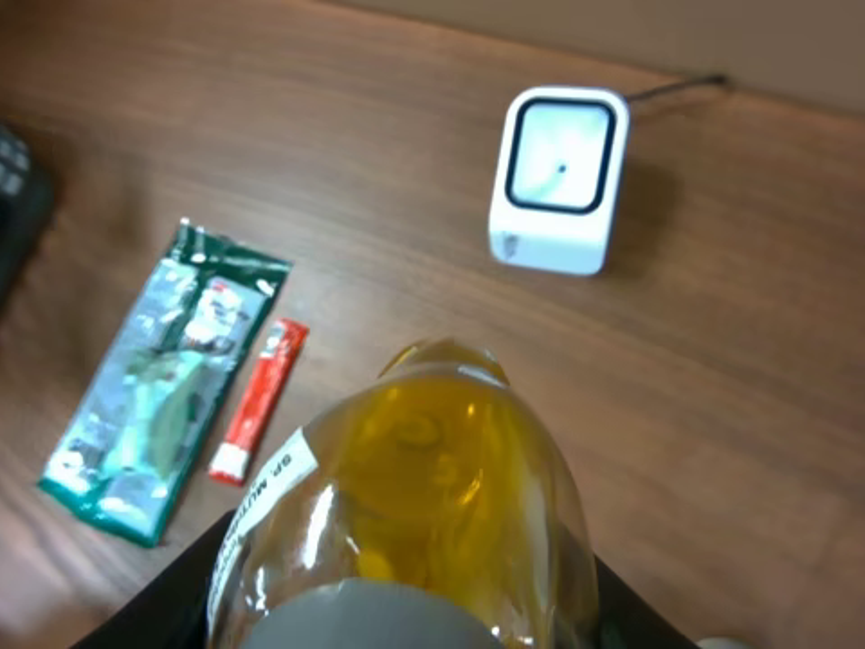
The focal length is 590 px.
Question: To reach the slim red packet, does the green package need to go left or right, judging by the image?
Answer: right

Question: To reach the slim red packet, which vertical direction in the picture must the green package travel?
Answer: up

